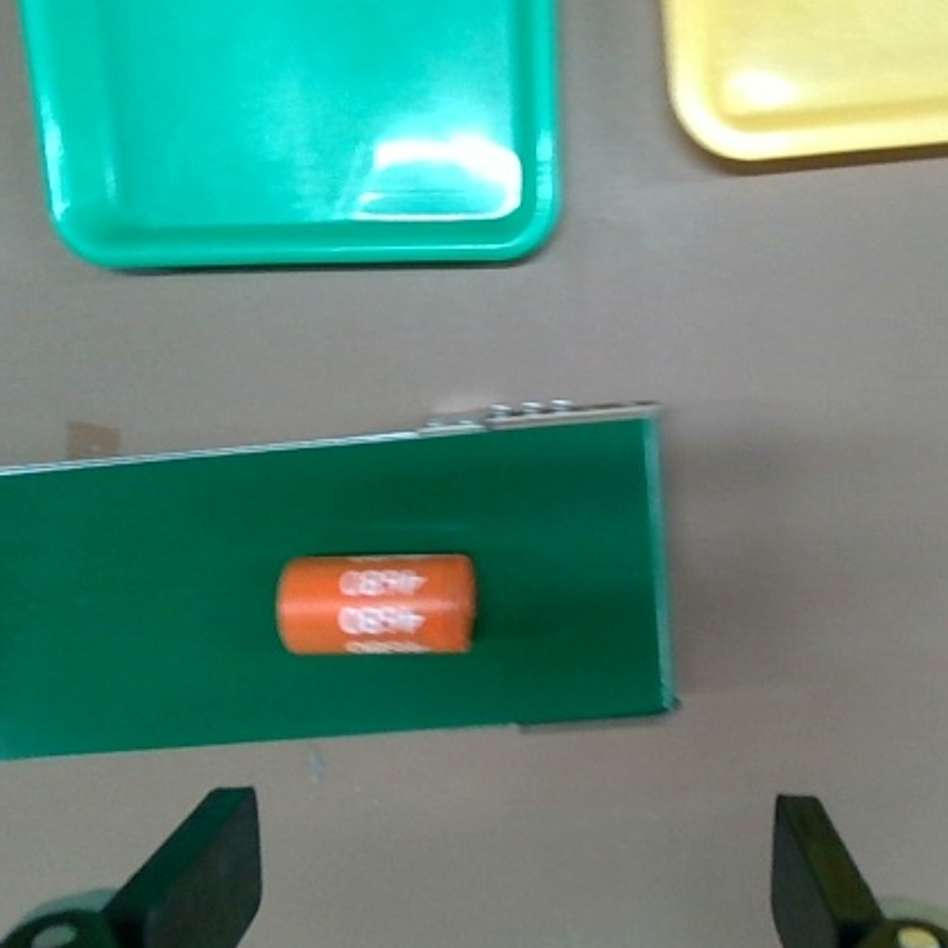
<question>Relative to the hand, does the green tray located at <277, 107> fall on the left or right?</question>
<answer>left</answer>
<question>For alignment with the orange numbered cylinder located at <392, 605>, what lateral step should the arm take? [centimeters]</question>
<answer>left 7.1 centimeters</answer>
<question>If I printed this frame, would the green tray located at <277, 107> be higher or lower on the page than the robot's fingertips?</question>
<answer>higher</answer>
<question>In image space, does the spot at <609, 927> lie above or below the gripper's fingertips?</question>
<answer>below</answer>
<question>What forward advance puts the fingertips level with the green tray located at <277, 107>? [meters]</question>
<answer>around 0.308 meters</answer>
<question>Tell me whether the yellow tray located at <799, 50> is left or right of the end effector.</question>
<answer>right</answer>
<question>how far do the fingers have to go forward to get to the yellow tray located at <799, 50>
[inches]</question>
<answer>around 11.8 inches</answer>
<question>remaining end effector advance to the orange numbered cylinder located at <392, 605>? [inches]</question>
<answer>around 8.7 inches</answer>
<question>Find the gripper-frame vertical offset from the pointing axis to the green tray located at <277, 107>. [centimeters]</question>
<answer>up 22.4 centimeters</answer>
